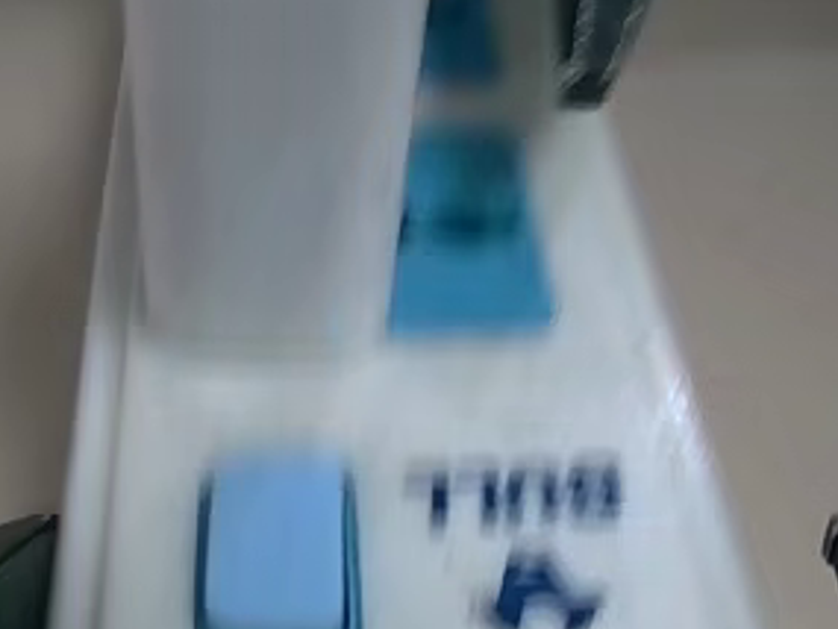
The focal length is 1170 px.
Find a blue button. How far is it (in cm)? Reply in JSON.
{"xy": [274, 554], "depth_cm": 9.4}
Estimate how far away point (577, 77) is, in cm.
11.1
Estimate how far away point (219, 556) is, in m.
0.09
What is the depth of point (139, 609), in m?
0.09
